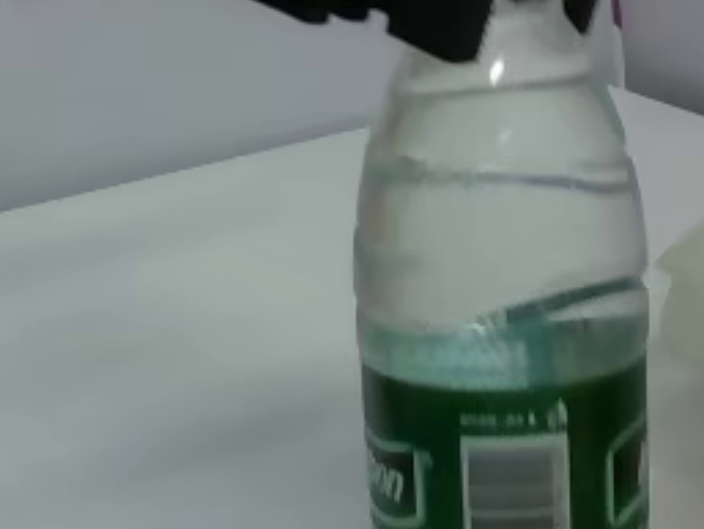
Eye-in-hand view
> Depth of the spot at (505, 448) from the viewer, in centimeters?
Somewhere near 33.5 centimetres.
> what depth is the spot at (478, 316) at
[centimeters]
Estimated at 33.0 centimetres.
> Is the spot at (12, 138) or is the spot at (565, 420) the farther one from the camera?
The spot at (12, 138) is deeper.
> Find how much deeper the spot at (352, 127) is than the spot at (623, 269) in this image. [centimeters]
That's about 58.4 centimetres.
